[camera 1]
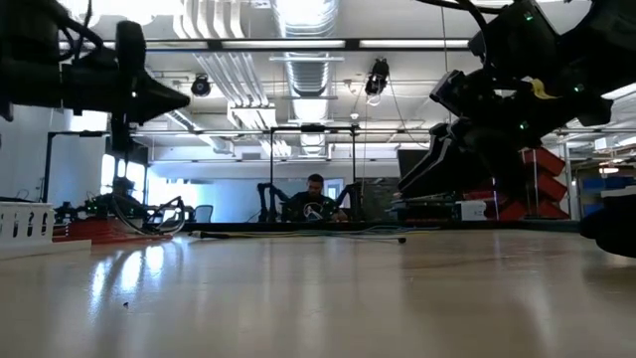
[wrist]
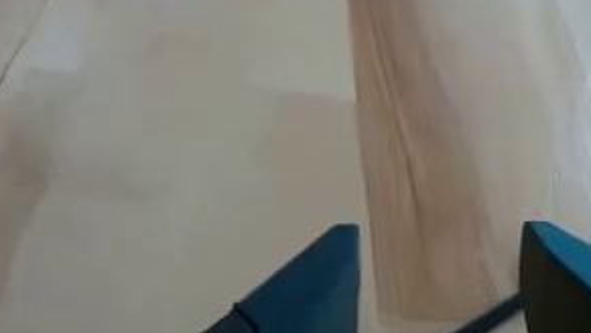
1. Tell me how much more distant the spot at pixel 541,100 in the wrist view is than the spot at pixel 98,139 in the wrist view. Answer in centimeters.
4.4
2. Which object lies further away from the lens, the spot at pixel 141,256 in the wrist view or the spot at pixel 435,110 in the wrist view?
spot at pixel 435,110 in the wrist view
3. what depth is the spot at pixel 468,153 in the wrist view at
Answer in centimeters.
21.0
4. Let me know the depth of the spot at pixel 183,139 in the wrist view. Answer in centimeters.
19.2
